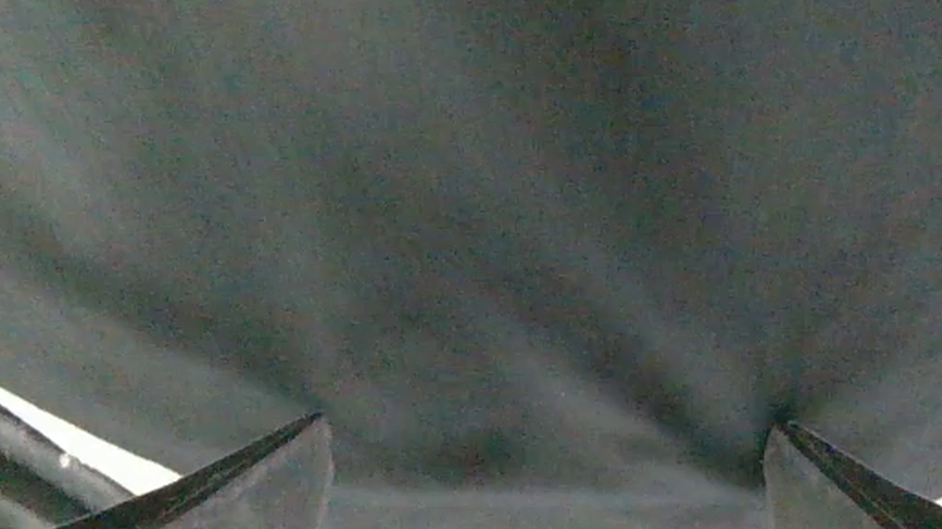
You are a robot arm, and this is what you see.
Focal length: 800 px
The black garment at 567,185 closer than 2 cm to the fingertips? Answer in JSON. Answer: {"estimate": false}
